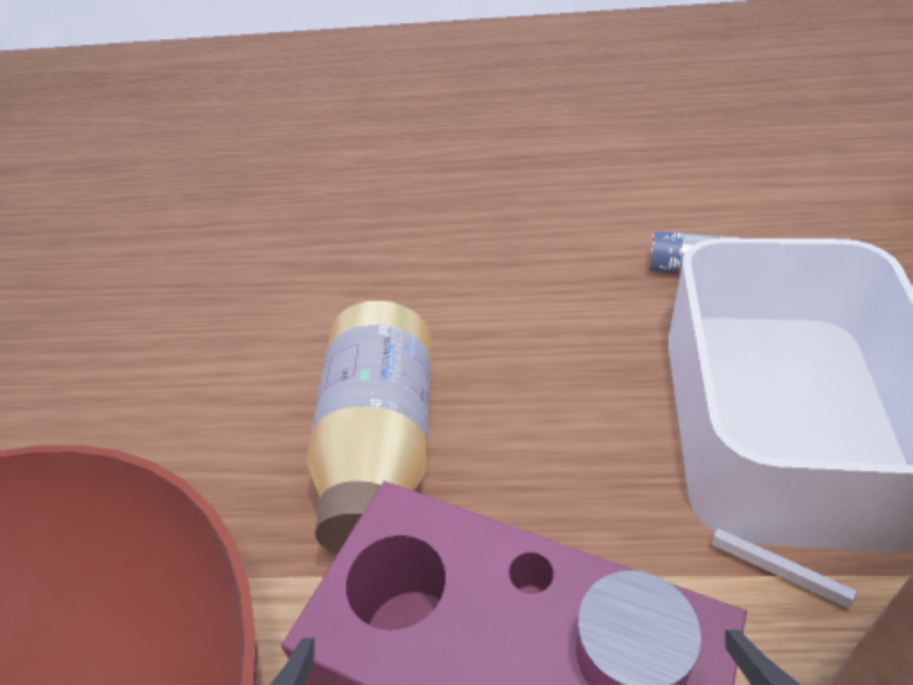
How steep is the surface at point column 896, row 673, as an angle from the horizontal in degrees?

90

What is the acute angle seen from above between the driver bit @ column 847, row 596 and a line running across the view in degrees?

33

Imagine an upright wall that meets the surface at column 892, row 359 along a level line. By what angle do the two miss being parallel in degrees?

0

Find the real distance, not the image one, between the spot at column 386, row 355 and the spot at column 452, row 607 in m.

0.118

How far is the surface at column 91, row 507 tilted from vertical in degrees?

37

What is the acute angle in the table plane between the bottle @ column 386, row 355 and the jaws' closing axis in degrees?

89

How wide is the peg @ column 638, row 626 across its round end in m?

0.027

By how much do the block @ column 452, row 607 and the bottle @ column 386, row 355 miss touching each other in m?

0.005

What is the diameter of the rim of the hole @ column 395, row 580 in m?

0.027

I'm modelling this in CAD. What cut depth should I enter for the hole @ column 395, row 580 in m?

0.034

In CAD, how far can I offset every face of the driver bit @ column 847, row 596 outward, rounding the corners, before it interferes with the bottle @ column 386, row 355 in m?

0.107

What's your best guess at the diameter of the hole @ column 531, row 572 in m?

0.012

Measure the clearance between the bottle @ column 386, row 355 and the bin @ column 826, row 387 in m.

0.100

